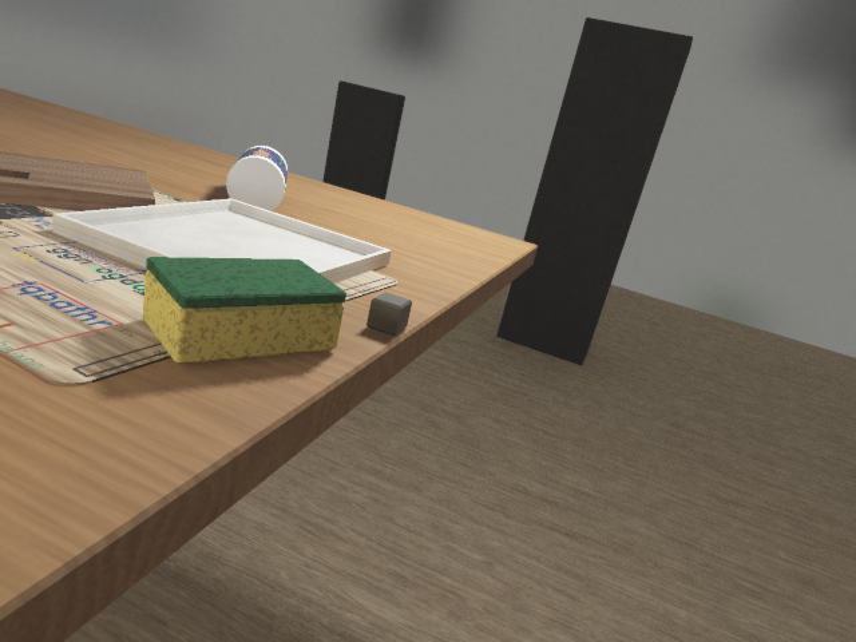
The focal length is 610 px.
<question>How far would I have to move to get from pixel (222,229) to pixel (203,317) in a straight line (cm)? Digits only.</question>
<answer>24.8</answer>
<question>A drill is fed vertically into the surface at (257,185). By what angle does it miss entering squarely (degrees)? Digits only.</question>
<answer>90</answer>
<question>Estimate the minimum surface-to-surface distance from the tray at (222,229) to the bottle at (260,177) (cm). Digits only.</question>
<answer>1.3</answer>
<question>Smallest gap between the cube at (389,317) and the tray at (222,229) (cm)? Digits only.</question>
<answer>5.4</answer>
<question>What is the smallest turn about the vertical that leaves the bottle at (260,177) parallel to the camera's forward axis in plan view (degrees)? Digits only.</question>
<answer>15</answer>
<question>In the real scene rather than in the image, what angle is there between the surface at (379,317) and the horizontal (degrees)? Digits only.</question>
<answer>90</answer>
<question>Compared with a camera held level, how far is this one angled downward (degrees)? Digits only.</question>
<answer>19</answer>
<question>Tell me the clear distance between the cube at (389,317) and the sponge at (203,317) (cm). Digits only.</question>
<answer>3.9</answer>
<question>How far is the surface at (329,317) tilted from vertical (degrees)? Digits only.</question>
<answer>0</answer>
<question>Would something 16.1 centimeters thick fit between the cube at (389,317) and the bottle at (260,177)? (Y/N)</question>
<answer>Y</answer>
